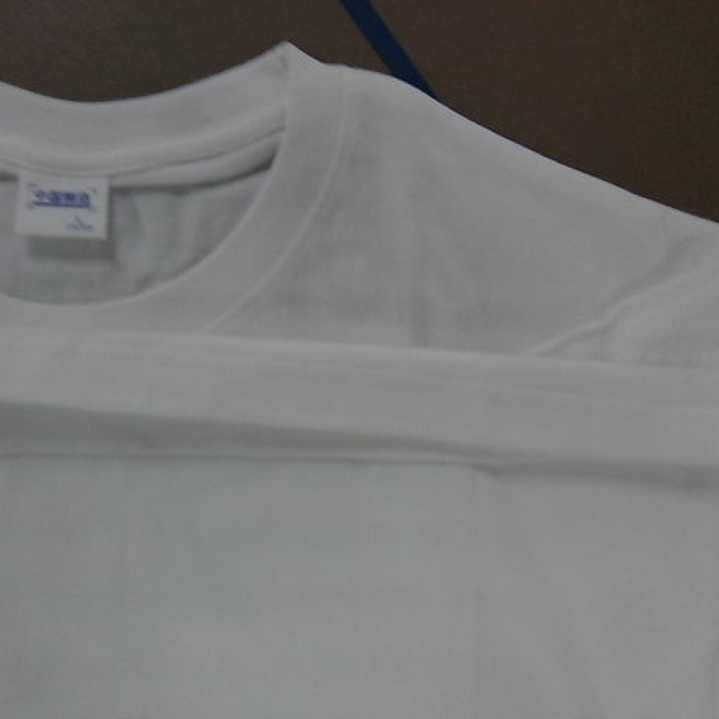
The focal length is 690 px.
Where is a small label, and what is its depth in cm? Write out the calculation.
Position in the image: (60, 205)
Endpoints: (17, 202), (107, 209)
Span in pixels = sqrt((107 - 17)^2 + (209 - 202)^2) = 90 px
Actual span: about 3.1 cm
Distance from the camera = focal length * actual span / span in pixels = 690 * 3.1 / 90 = 23.8 cm
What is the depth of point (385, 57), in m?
0.270
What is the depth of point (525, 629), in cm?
26.0
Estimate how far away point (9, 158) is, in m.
0.241
